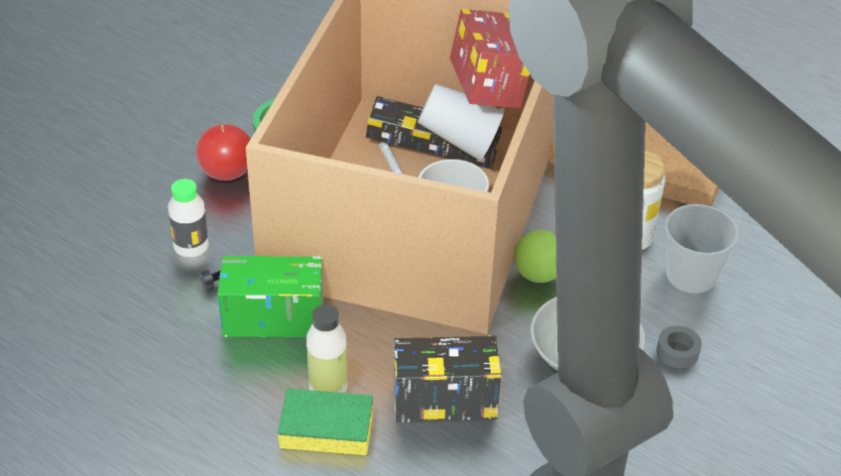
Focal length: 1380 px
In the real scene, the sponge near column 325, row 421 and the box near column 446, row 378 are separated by fourteen centimetres, point to point.
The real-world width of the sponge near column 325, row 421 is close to seven centimetres.
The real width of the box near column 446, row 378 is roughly twelve centimetres.
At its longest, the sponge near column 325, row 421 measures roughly ten centimetres.
